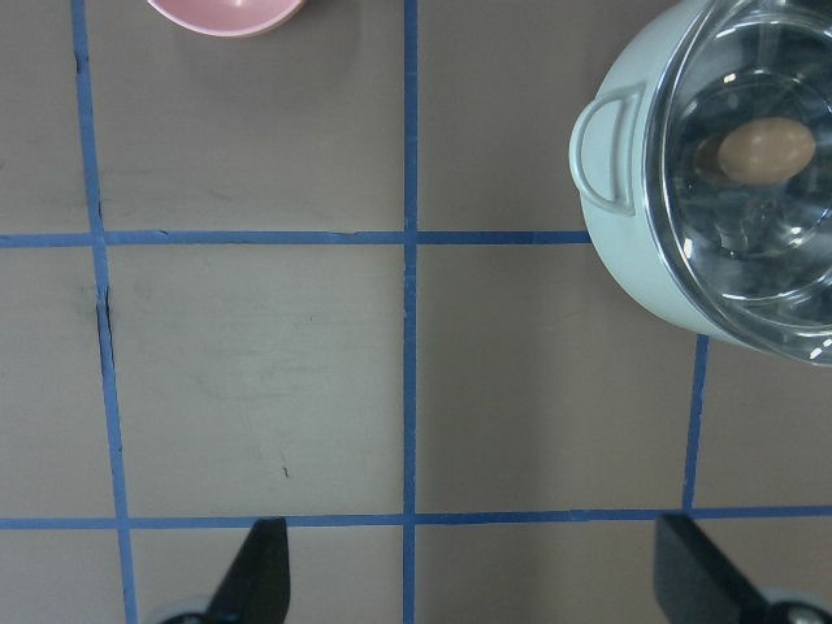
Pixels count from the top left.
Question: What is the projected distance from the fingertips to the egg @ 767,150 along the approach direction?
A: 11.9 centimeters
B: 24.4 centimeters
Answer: B

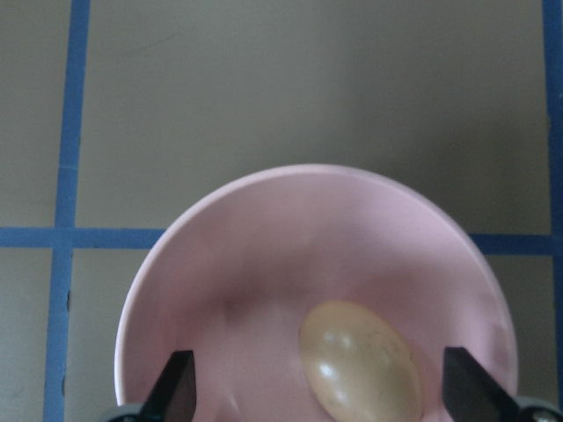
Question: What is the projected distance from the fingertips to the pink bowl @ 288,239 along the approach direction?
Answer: 2.2 centimeters

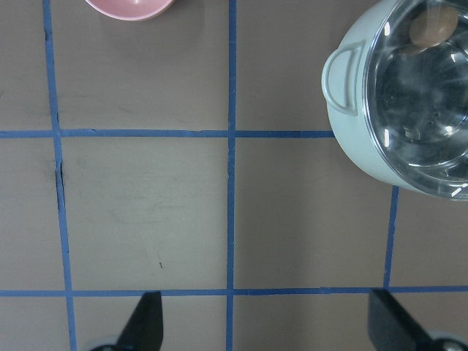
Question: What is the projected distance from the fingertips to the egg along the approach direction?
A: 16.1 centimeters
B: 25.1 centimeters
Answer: B

